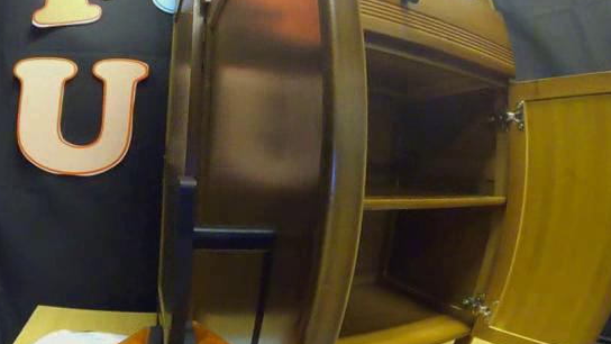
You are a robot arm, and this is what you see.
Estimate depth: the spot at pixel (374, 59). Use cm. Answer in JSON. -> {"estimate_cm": 52.0}
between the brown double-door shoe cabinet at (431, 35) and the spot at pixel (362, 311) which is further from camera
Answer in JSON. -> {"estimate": "spot at pixel (362, 311)"}
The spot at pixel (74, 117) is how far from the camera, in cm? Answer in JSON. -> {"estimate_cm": 67.9}
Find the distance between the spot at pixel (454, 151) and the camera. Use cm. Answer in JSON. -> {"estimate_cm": 74.5}
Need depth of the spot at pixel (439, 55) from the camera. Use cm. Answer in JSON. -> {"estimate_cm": 50.9}
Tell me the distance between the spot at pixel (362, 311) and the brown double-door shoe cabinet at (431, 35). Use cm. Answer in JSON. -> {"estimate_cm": 60.2}
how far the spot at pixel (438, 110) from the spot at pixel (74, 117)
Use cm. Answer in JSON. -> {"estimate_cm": 84.2}
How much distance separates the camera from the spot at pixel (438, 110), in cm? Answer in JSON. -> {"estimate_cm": 79.3}
